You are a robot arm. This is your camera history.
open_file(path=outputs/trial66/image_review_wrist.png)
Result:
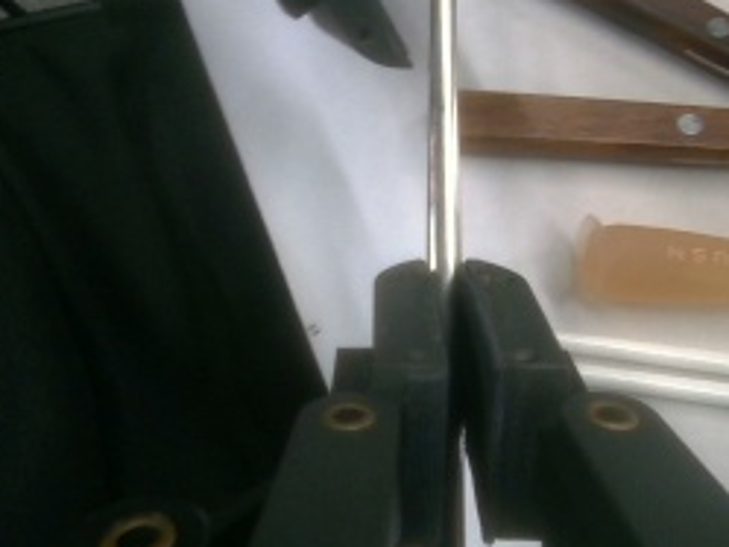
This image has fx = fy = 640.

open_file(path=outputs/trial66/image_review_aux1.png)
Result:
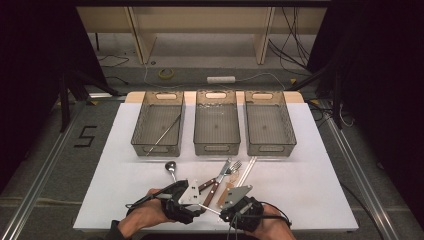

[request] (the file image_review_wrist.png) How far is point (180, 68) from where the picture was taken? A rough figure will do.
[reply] 27 cm.
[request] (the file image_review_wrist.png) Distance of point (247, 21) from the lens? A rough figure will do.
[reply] 18 cm.
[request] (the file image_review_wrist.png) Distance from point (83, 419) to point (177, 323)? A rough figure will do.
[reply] 5 cm.
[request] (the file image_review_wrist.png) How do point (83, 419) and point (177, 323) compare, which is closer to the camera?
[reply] Point (83, 419).
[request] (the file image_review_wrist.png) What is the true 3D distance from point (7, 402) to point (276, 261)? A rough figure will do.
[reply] 10 cm.
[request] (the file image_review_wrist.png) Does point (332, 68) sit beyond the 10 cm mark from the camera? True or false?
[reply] True.
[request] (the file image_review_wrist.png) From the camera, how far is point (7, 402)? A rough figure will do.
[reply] 19 cm.
